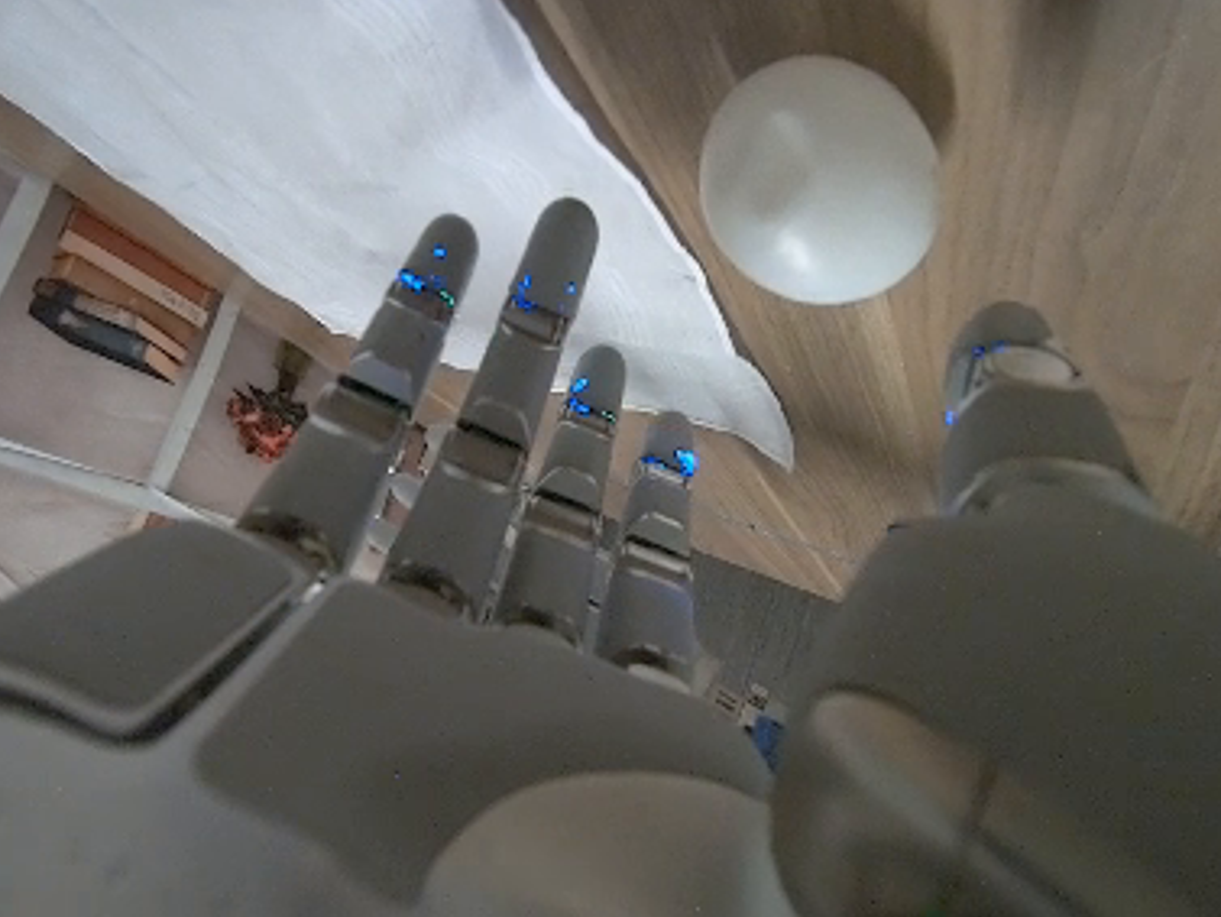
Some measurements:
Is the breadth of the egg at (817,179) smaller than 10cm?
yes
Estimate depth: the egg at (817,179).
13.4cm
